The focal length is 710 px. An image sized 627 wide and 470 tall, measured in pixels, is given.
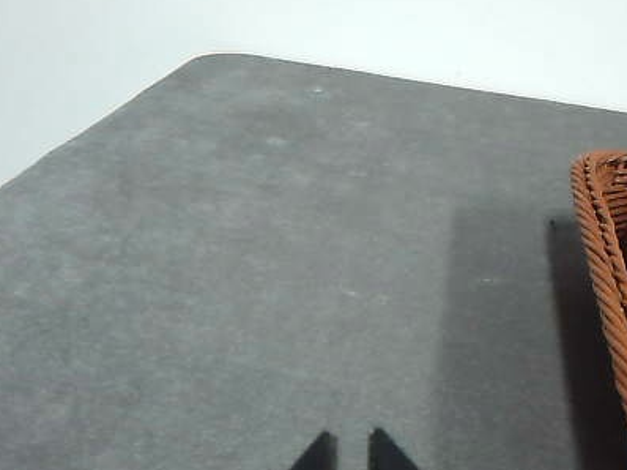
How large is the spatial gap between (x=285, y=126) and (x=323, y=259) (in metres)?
0.209

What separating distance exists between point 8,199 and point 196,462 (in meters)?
0.246

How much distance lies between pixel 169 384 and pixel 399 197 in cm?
23.3

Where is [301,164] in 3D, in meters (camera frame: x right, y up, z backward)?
(-0.008, 0.050, -0.521)

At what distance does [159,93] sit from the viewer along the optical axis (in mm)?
642

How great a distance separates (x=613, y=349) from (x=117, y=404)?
0.196m

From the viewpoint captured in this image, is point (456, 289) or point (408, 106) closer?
point (456, 289)

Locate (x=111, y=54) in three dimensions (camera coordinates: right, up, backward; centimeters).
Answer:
(-20.8, 18.5, -76.8)

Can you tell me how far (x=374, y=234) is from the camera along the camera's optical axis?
0.437 m

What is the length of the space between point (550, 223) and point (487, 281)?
0.098 m

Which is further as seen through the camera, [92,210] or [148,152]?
[148,152]

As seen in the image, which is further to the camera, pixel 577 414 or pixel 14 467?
pixel 577 414

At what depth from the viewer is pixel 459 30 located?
2.275 ft

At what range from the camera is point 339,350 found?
1.096 ft

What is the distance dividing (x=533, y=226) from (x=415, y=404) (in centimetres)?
20.2

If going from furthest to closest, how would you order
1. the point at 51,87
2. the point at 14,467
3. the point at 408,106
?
the point at 51,87
the point at 408,106
the point at 14,467

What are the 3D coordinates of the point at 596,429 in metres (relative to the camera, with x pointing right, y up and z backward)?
(0.121, -0.083, -0.296)

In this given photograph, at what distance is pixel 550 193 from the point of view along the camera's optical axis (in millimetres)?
511

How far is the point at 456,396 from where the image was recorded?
31.1cm

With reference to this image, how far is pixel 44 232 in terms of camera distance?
1.348 ft

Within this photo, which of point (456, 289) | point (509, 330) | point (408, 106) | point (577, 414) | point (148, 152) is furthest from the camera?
point (408, 106)

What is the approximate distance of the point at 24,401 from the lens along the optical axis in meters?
0.292

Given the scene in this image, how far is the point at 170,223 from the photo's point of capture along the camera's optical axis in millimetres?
430
